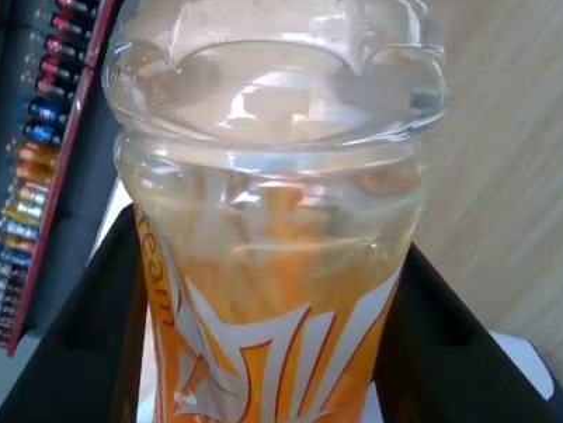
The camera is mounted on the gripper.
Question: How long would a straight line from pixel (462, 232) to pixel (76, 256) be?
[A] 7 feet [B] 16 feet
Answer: [A]

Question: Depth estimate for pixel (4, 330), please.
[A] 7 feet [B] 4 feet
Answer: [A]

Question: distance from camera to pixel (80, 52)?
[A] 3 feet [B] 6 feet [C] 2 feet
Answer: [B]

